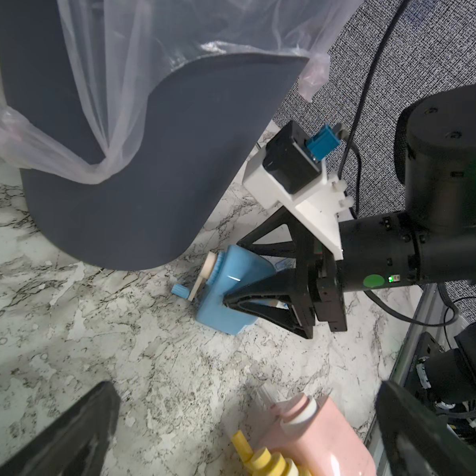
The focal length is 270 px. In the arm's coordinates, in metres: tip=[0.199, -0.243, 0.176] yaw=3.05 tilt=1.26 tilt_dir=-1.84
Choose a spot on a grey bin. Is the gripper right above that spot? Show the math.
Grey bin: pixel (140, 184)
Going straight down, the gripper lands at: (136, 452)
Offset right in the picture ~ -0.058 m
Offset up in the picture ~ 0.129 m
Picture right, in the arm's axes = (cos(yaw), sin(yaw)) = (cos(3.05), sin(3.05)) = (-0.996, 0.091)
Picture up, in the arm's axes = (-sin(yaw), cos(yaw)) = (-0.091, -0.996)
Move = offset right * picture right + offset up * picture up = -0.058 * (-0.996, 0.091) + 0.129 * (-0.091, -0.996) = (0.046, -0.134) m
Goal = tip + move = (0.199, -0.243) + (0.046, -0.134) = (0.245, -0.377) m
Distance to move = sqrt(0.046**2 + (-0.134)**2) = 0.142 m
Lined up (within 0.02 m)? 0.142 >= 0.02, so no
